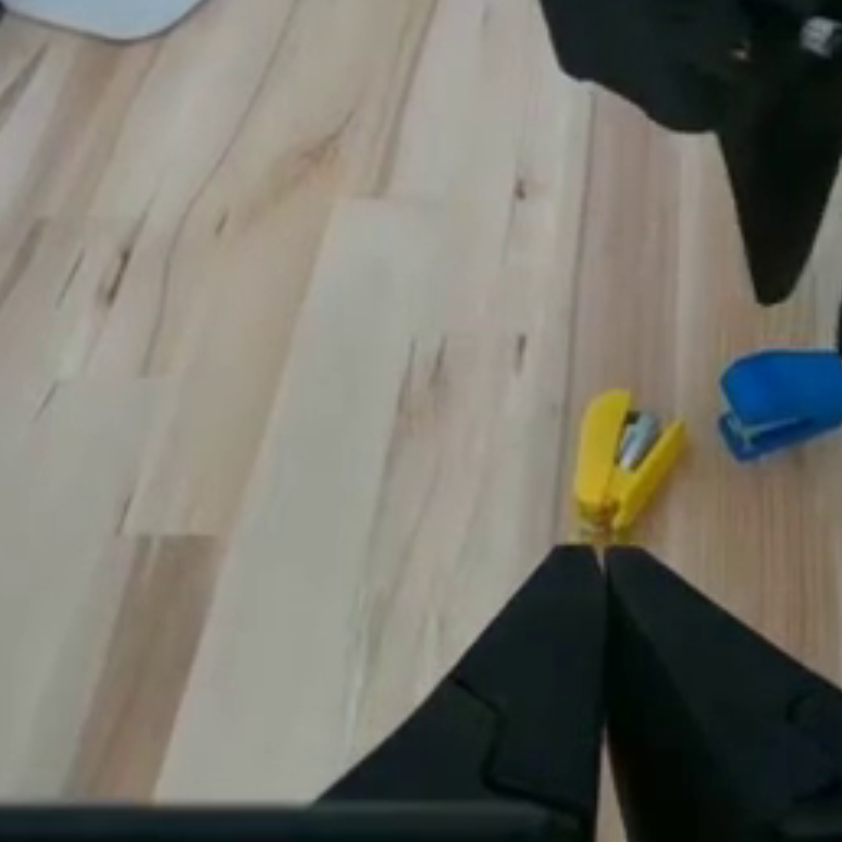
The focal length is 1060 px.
For the small yellow stapler at (x=634, y=442), the stationary target, which direction must the blue stapler at (x=794, y=393) be moved horizontally in the image?
A. left
B. right
A
Given a 1 cm finger opening, is the small yellow stapler at (x=634, y=442) narrow enough?
A. Yes
B. No
B
